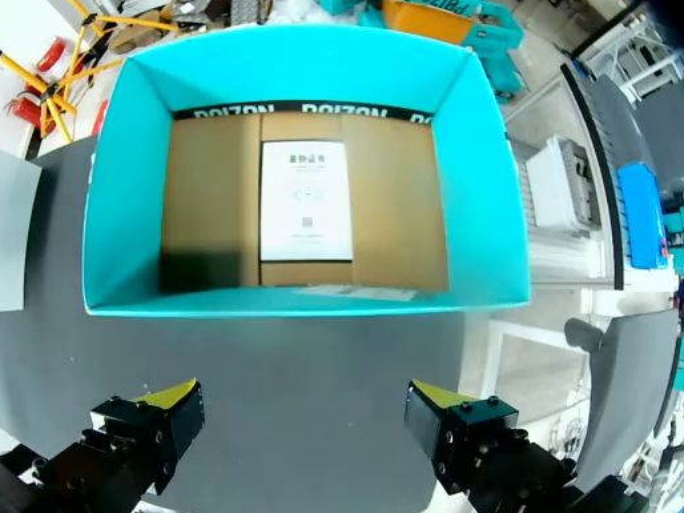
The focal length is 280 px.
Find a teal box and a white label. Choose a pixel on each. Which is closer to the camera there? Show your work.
Teal box: at (120, 172), depth ≈ 23.5 cm
White label: at (306, 199), depth ≈ 34.9 cm
Comparison: 23.5 < 34.9
Closer: teal box
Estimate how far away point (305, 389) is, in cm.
35.2
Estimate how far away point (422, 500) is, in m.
0.36
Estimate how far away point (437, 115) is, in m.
0.32
